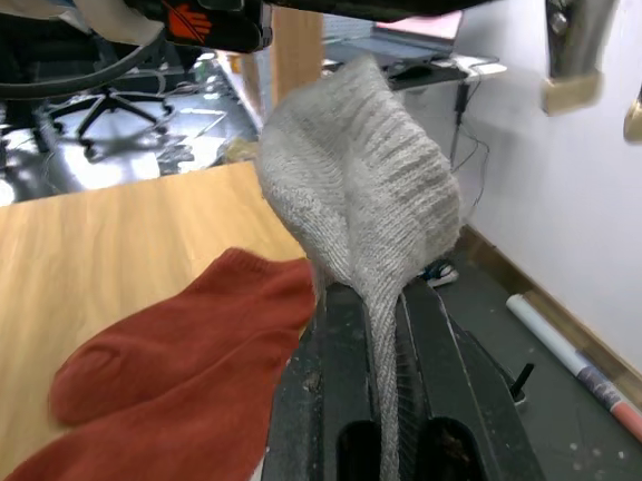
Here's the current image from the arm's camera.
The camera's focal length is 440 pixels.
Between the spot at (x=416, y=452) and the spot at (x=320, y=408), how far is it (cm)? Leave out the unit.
1.5
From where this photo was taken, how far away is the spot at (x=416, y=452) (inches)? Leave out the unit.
2.4
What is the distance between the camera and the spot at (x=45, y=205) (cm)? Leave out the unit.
45.4
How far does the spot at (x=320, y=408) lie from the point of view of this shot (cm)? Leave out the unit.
6.0
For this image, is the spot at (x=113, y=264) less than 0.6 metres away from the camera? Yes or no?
Yes
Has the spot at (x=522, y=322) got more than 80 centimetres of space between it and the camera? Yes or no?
Yes
